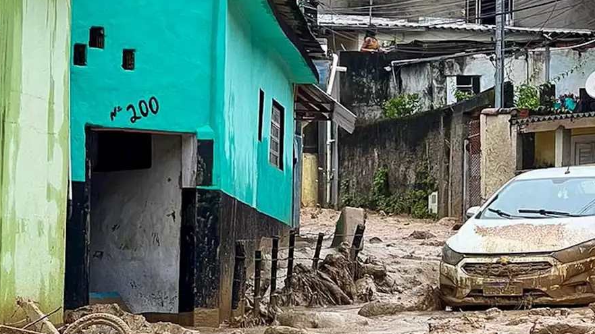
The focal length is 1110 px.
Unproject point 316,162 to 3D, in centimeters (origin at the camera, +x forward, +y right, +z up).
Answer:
(3657, 62, 13)

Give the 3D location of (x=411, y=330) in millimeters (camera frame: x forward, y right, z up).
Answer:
(11593, 1190, -1703)

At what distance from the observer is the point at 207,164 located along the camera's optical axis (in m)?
12.7

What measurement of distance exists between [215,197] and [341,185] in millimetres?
23614

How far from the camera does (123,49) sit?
12.5 meters

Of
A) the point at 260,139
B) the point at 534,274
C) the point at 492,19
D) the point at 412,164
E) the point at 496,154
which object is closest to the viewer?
the point at 534,274

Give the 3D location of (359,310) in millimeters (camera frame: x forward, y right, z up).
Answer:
(13865, 775, -1785)

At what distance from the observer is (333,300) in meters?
15.5

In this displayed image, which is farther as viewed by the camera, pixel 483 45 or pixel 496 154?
pixel 483 45

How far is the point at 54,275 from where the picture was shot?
33.1 ft

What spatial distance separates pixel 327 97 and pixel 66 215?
12211mm

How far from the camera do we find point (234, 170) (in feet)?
45.0

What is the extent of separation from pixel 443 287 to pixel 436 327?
1737 millimetres

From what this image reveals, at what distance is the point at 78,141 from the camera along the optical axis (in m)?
12.1

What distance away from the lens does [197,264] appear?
498 inches

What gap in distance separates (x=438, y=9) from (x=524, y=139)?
1660 cm

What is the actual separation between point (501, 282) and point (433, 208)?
20.1 meters

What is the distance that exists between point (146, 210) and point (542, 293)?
4630 mm

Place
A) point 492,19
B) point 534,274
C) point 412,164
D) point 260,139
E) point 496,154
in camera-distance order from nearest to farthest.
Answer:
point 534,274, point 260,139, point 496,154, point 412,164, point 492,19

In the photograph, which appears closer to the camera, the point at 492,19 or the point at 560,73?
the point at 560,73

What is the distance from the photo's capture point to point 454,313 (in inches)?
508

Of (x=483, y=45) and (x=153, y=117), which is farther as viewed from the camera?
(x=483, y=45)

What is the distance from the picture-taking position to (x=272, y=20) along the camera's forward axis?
14.3 m
